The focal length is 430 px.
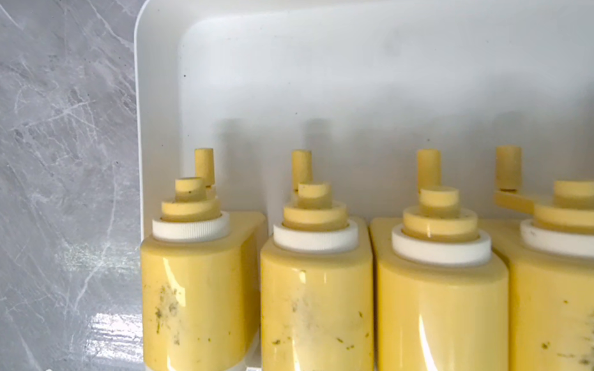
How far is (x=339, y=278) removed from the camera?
0.168 m

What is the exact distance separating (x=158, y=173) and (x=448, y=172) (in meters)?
0.157

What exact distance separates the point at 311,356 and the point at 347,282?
0.096 ft

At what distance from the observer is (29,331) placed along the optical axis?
0.285m

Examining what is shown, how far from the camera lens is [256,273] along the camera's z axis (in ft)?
0.666

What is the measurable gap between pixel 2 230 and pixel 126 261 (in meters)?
0.099

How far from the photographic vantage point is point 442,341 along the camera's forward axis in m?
0.166

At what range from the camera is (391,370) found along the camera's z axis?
0.177 metres

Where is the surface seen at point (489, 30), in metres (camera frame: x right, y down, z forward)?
(0.096, -0.075, 0.231)

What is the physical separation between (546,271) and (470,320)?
3.0 centimetres

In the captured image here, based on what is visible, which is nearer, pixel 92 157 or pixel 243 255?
pixel 243 255

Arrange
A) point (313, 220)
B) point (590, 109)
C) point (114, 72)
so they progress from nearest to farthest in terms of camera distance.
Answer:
1. point (313, 220)
2. point (590, 109)
3. point (114, 72)

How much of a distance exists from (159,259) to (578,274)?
15.0cm

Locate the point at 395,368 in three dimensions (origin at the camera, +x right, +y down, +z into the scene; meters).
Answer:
(0.036, 0.064, 0.176)

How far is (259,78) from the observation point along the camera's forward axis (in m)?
0.247

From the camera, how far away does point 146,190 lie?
0.730 feet

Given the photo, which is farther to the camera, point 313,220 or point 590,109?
point 590,109

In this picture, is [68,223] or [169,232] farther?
[68,223]

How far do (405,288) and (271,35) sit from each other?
14.8 centimetres

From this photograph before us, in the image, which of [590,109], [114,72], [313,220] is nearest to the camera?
[313,220]

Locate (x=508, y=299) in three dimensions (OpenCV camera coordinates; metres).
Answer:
(0.076, 0.038, 0.174)

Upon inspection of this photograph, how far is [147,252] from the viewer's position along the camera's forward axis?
0.579 feet

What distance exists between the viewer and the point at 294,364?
17.1cm
